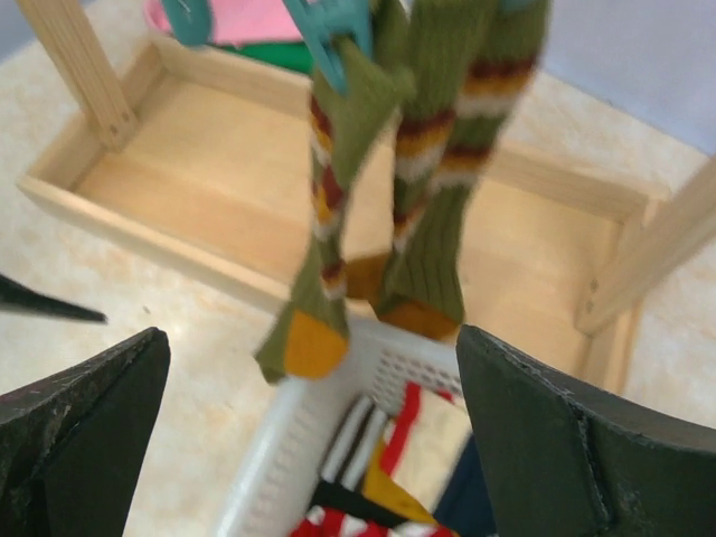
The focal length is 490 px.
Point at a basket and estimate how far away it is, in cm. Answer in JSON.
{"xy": [393, 357], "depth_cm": 33.9}
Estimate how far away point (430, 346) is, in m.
0.324
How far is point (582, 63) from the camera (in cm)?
55.2
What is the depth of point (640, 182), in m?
0.432
